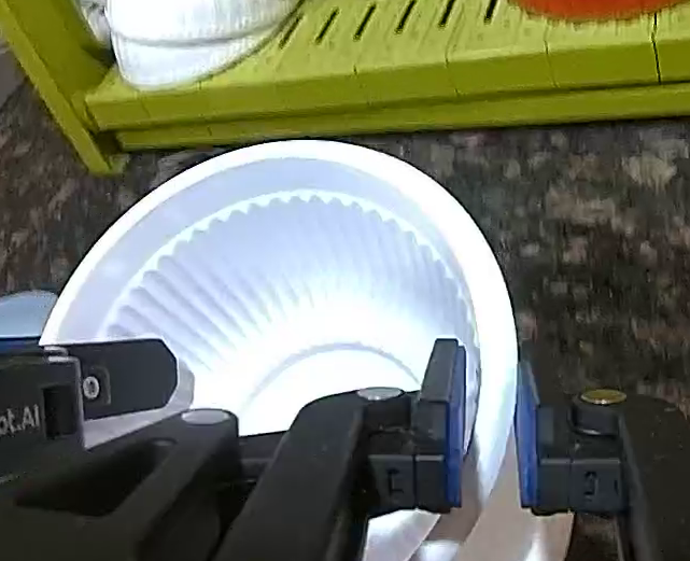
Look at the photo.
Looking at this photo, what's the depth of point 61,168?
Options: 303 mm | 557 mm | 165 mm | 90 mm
557 mm
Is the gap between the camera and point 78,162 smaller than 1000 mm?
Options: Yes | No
Yes
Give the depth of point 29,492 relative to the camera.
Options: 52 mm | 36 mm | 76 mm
76 mm
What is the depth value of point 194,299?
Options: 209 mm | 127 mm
209 mm
